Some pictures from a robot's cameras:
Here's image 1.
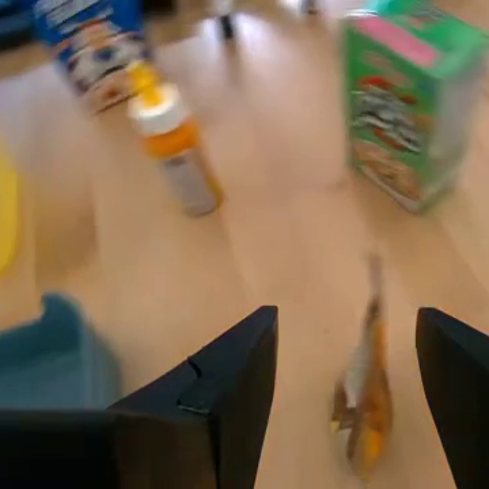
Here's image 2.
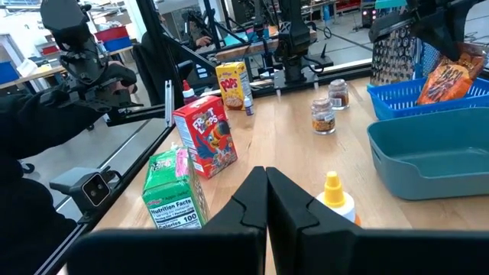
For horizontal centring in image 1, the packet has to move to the right.
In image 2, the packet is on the right.
